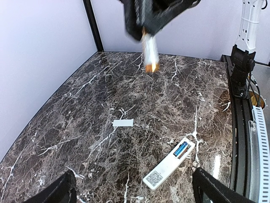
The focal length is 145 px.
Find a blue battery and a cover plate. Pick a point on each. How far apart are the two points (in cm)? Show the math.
Blue battery: pixel (181, 149), depth ≈ 31.5 cm
Cover plate: pixel (123, 123), depth ≈ 42.2 cm
Offset in the image plane ≈ 15.0 cm
Depth offset = 42.2 - 31.5 = 10.7 cm
Total distance = √(offset in the image plane² + depth offset²) = √(15.0² + 10.7²) = 18.4 cm
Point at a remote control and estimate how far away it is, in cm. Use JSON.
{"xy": [168, 164], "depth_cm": 29.5}
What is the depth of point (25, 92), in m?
0.490
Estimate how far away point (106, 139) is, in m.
0.392
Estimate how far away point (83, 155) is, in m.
0.366
